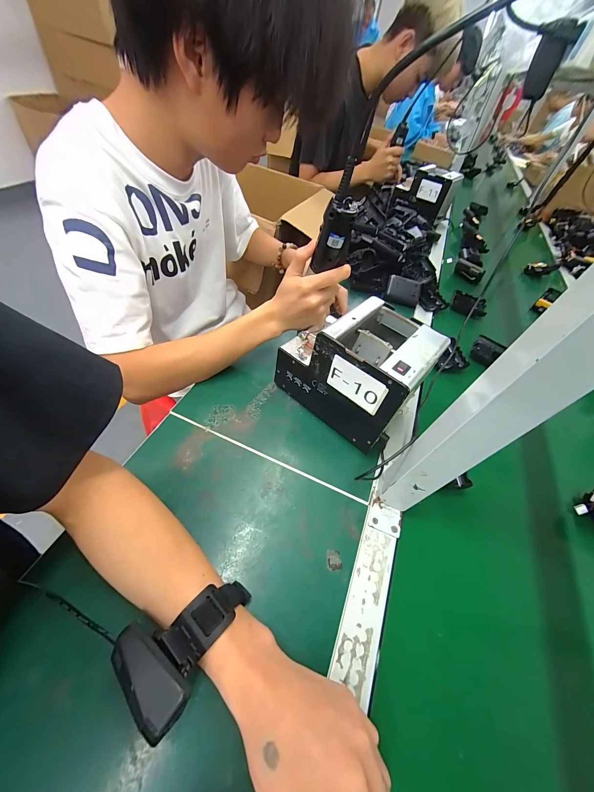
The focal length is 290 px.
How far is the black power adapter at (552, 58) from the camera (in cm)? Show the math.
Opposite edges: (573, 19), (523, 99)
Physical size: about 14.0 cm
Apparent size = sqrt((573 - 523)^2 + (99 - 19)^2) = 94 px
Distance = focal length * physical size / apparent size = 290 * 14.0 / 94 = 43.2 cm
